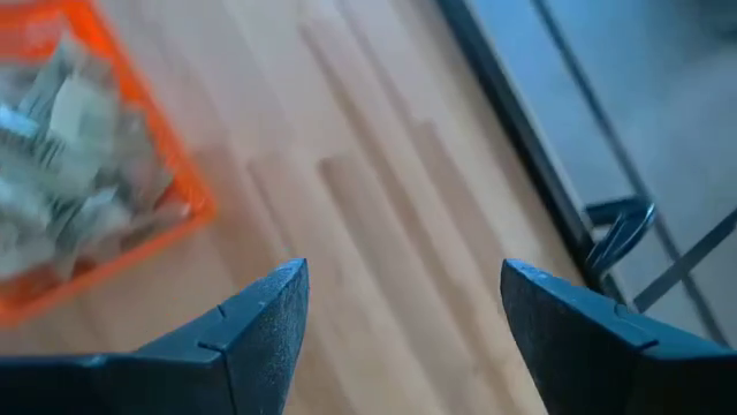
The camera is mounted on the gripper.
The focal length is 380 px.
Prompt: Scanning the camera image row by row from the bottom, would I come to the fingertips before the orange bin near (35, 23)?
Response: Yes.

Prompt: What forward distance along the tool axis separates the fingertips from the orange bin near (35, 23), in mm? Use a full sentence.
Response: Along the gripper's pointing direction, the orange bin near (35, 23) lies ahead of the fingertips by 132 mm.

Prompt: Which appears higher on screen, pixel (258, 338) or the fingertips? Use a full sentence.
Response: The fingertips are higher in the shot.

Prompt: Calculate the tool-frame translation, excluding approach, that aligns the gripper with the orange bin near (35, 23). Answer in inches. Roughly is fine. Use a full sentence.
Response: The sideways and vertical offset from the gripper's axis to the orange bin near (35, 23) is 8 in to the left and 3 in up.

